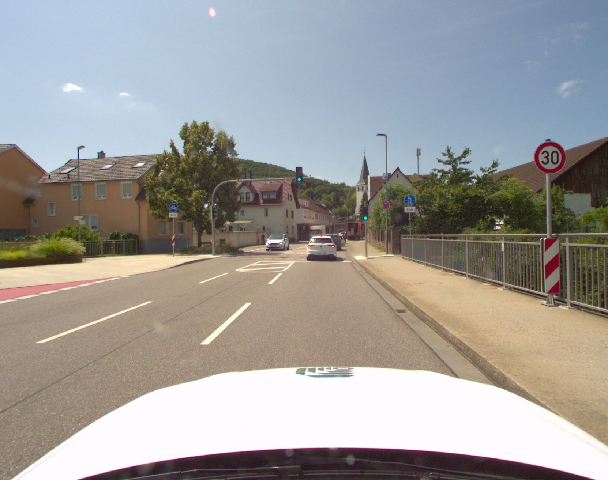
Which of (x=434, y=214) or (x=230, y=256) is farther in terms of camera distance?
(x=230, y=256)

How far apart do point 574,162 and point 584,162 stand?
798mm

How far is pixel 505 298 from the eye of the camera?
7027 millimetres

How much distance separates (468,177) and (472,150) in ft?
5.87

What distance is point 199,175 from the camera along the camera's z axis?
2729 centimetres

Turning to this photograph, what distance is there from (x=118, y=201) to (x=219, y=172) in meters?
10.8

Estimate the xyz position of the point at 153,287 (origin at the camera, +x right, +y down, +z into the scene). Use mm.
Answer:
(-4326, 1368, 10551)

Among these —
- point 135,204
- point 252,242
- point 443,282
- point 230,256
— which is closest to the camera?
point 443,282

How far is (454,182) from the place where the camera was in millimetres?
24361

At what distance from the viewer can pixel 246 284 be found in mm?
10791

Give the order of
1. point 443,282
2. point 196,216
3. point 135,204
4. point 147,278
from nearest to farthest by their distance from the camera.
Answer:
point 443,282 < point 147,278 < point 196,216 < point 135,204

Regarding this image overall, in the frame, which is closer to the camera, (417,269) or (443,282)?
(443,282)

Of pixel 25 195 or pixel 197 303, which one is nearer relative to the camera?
pixel 197 303

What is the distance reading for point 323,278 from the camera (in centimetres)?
1227

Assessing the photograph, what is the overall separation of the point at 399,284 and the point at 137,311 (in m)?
6.46

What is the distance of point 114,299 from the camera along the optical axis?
8.74 meters

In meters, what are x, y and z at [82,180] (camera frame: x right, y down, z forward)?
(-20.22, -5.46, 33.52)

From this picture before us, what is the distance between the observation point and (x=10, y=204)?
110ft

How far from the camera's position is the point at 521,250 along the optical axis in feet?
24.8

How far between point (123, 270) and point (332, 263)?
975 cm

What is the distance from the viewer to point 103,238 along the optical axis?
31.0 metres

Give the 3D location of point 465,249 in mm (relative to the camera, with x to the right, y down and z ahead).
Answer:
(4993, 277, 10668)

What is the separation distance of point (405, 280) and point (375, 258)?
427 inches
